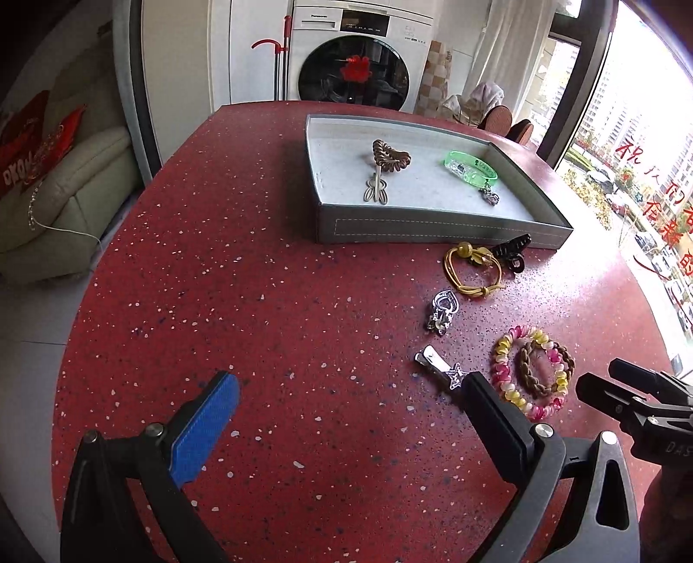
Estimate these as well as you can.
Q1. How far apart, point to point, are the spot at (370, 284) and the flat gold clip near (376, 191)?
A1. About 10.8cm apart.

Q2. I need to know: is the flat gold clip near (376, 191) over 40cm from the camera? Return a boolean.
A2. false

Q3. what is distance of the spot at (269, 141) to the camera
A3. Close to 29.8cm.

Q4. What is the Euclidean distance between the spot at (305, 306) and the spot at (199, 503)?
A4. Straight line: 13.5cm.

Q5. Of the two, the spot at (199, 503) and the spot at (305, 306), which is closest to the camera?
A5. The spot at (199, 503) is closer.

Q6. Does the spot at (170, 324) appear deeper in the image than the spot at (524, 282)? Return a boolean.
A6. false

Q7. What depth would a depth sensor at the camera report for the spot at (378, 254)?
A7. Roughly 19.9cm from the viewpoint.

